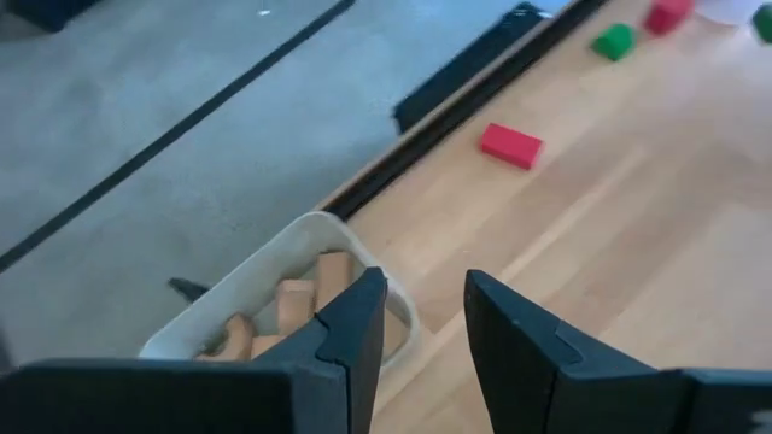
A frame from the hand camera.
**Looking at this photo, what's the depth of the red block at 504,142? [inches] Answer in JSON.**
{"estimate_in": 16.0}

**Which way should the end effector shift to line up with the red block at 504,142, left or right? Answer in JSON.**
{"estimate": "right"}

